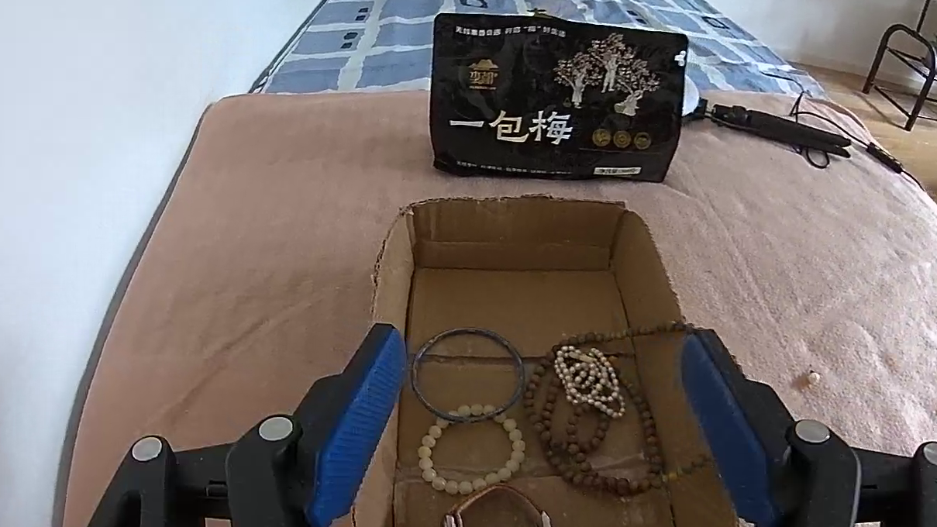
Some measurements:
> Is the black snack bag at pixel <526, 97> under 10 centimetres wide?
No
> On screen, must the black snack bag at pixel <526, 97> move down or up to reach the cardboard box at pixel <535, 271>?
Down
